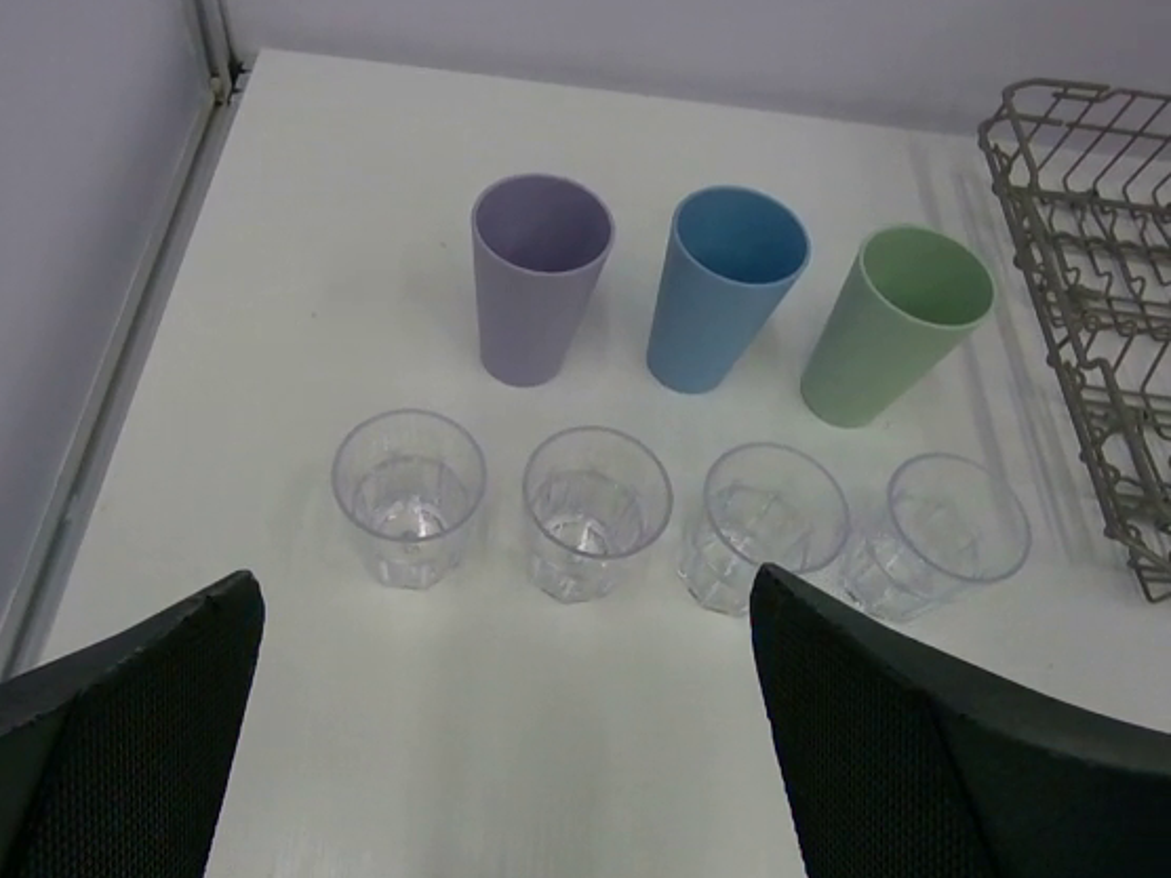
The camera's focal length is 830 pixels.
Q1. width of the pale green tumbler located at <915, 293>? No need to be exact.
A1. 78 millimeters.

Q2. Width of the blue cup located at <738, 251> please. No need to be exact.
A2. 76 millimeters.

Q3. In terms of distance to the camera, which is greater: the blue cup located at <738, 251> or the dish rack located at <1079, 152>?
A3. The dish rack.

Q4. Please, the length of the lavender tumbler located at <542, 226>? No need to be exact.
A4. 138 millimeters.

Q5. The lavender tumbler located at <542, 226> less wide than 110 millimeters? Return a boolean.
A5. True

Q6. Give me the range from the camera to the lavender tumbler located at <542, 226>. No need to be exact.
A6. 541 millimeters.

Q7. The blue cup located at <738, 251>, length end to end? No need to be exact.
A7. 137 millimeters.

